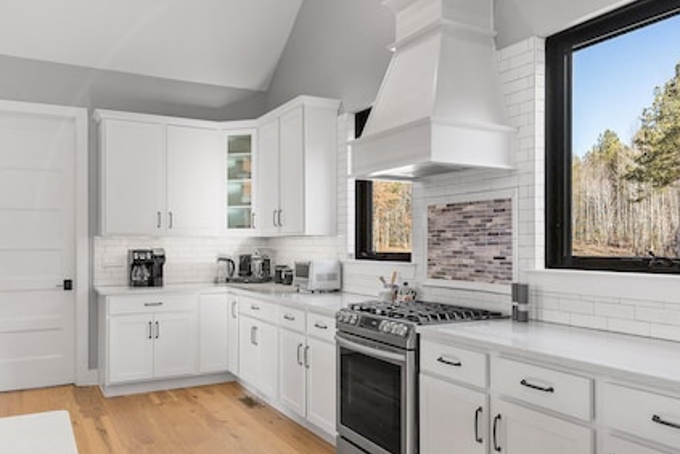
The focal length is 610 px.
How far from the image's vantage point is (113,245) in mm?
5729

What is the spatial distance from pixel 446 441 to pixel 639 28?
2.06 meters

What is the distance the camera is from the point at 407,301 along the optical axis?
3824 millimetres

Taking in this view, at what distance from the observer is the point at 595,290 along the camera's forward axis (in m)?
2.76

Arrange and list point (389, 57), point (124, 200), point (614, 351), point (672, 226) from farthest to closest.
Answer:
point (124, 200), point (389, 57), point (672, 226), point (614, 351)

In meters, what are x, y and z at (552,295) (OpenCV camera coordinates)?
(1.06, 0.34, 2.99)

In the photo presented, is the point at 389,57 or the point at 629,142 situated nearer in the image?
the point at 629,142

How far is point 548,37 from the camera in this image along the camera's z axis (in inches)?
125

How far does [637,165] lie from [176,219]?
4151 mm

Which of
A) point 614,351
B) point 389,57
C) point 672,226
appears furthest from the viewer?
point 389,57

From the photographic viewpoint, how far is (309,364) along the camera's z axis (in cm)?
400

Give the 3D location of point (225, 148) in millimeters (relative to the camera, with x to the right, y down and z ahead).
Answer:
(-1102, -747, 5970)

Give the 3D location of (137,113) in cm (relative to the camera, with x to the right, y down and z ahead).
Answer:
(-188, -105, 578)

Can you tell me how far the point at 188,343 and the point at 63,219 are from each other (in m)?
1.62

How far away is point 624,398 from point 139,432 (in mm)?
3363

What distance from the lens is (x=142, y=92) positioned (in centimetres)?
597

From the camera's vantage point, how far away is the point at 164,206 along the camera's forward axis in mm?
5688

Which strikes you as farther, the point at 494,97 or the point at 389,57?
the point at 389,57

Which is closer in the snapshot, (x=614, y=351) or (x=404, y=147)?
(x=614, y=351)

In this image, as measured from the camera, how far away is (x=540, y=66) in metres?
3.17

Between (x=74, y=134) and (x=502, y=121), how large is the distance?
4.07 m

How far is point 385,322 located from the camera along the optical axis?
3.08 m

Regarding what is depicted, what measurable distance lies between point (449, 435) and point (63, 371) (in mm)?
4190
